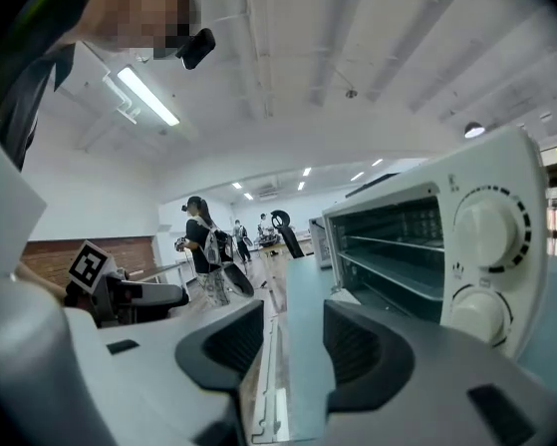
Q1. the depth at the spot at (x=240, y=150) in feet?
A1. 9.5 ft.

Q2. Which one is less deep in the scene, the spot at (x=296, y=310) or the spot at (x=302, y=173)?
A2. The spot at (x=296, y=310).

Q3. Need the closer of the spot at (x=278, y=193) and the spot at (x=228, y=128) to the camera.
A3. The spot at (x=228, y=128).

Q4. How much extra distance from the camera does the spot at (x=257, y=273) have compared with the spot at (x=238, y=123) in feet?
A4. 2.2 ft.

Q5. Distance from the spot at (x=302, y=173) to the spot at (x=238, y=123) in feet?
A5. 8.4 ft.

Q6. Compute the norm of the vector from the spot at (x=296, y=310) to the spot at (x=240, y=150). [feet]
A6. 10.4 ft.

